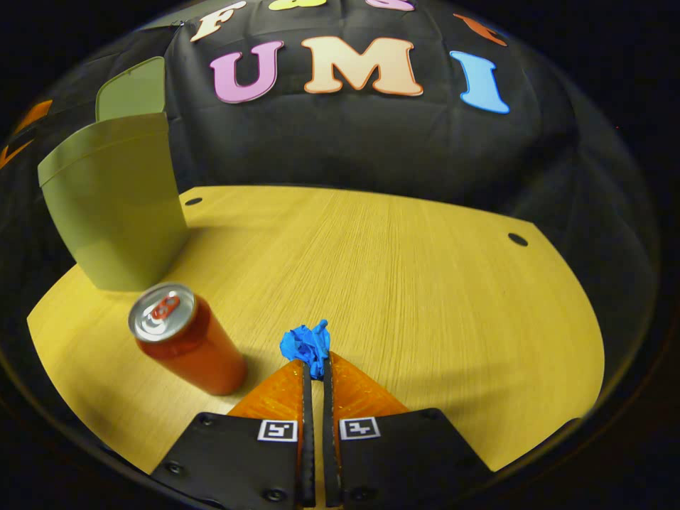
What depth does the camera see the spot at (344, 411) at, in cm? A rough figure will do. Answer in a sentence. The z-distance from the camera to the spot at (344, 411) is 8cm.
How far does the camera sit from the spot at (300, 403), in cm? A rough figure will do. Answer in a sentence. In camera coordinates, the spot at (300, 403) has a depth of 8cm.
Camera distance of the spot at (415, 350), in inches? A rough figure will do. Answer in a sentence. Looking through the camera, the spot at (415, 350) is about 8in away.
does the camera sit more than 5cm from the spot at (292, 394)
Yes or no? yes
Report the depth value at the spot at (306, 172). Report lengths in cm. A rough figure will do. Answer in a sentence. The spot at (306, 172) lies at roughly 71cm from the camera.
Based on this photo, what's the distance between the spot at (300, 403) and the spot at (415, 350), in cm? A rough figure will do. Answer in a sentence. Measured point to point, the spot at (300, 403) and the spot at (415, 350) are 16cm apart.
